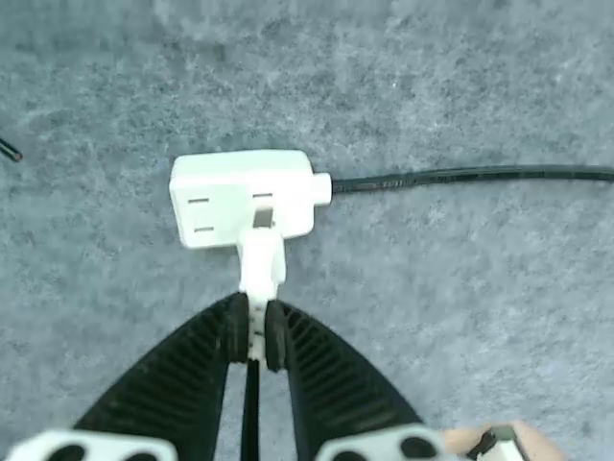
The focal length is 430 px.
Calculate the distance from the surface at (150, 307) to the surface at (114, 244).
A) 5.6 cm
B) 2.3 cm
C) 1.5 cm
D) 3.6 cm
D
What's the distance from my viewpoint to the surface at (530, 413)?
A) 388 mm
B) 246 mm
B
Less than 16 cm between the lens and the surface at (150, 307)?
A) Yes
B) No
B
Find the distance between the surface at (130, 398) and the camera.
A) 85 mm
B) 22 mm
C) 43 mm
A
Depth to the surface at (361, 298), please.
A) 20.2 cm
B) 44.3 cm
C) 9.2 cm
A
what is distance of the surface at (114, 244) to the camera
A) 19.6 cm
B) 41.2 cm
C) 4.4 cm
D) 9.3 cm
A
